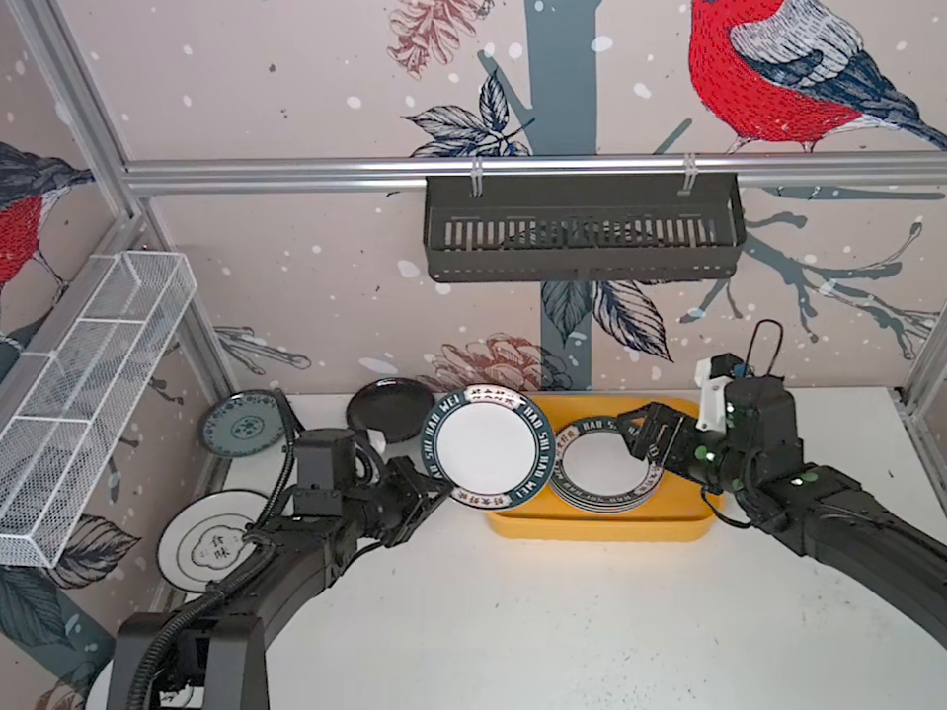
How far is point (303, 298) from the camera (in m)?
1.113
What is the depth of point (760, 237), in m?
1.049
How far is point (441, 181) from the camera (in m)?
0.923
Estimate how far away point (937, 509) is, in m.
1.085
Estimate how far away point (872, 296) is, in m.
1.125
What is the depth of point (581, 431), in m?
1.137
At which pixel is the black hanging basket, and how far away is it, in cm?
(520, 234), 106.7 cm
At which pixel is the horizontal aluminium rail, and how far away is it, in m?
(727, 173), 0.918 m
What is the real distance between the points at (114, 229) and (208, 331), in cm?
22.7
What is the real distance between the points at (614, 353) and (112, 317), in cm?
73.2
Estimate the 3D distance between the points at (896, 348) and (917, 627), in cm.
78.3
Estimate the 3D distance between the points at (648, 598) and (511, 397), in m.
0.336
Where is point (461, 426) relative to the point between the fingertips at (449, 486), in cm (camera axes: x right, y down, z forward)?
1.1, -7.9, 4.1
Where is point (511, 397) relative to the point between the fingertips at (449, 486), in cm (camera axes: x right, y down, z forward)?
7.6, -11.9, 5.8
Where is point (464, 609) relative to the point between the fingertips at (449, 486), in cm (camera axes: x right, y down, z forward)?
1.3, 17.0, 5.7
